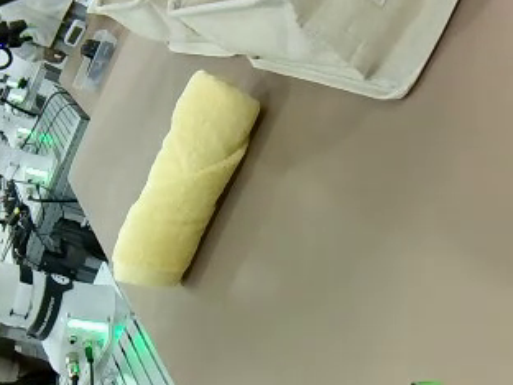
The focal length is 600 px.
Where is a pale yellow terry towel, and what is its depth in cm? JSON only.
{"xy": [204, 147], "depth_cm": 55.3}
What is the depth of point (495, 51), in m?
0.35
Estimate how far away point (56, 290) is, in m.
1.06
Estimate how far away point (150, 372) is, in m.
0.94
